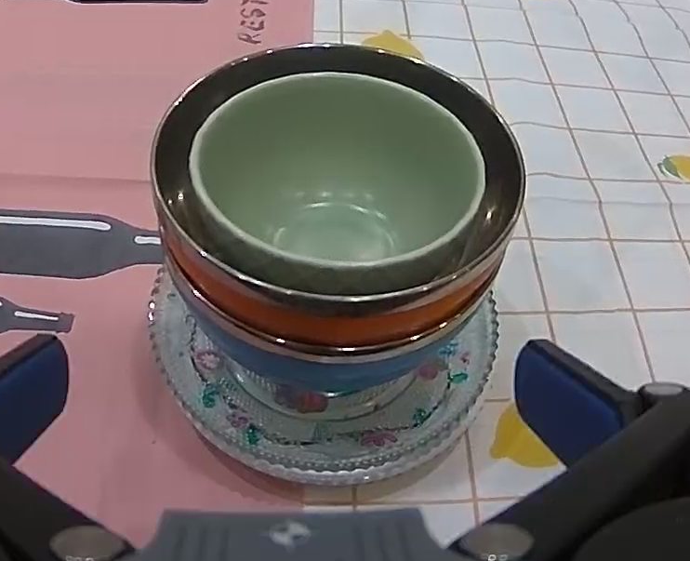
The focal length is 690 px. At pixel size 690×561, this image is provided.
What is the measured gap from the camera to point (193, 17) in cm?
46.4

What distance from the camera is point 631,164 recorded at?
0.40m

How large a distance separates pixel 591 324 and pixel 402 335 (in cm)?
16.0

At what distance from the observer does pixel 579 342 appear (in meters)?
0.32

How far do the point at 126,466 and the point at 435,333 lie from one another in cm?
13.9

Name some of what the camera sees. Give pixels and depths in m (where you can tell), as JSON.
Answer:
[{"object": "orange bowl", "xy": [332, 300], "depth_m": 0.189}, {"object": "floral glass plate", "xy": [212, 403]}, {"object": "blue bowl", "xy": [305, 361], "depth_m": 0.208}, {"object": "green bowl", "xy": [337, 193], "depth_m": 0.253}]

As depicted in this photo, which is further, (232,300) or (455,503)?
(455,503)

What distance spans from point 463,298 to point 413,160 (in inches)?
2.48

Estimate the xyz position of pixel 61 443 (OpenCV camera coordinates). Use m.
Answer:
(-0.115, 0.071, 0.268)

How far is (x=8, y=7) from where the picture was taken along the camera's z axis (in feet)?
1.52

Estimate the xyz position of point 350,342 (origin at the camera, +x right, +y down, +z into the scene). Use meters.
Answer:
(0.002, 0.018, 0.203)

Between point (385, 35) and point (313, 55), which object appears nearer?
point (313, 55)

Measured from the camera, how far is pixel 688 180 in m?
0.40

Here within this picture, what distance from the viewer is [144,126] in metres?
0.39

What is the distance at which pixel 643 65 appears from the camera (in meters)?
0.48

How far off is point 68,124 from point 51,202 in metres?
0.07

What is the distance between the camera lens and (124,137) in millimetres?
383

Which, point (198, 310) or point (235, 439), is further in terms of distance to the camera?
point (235, 439)
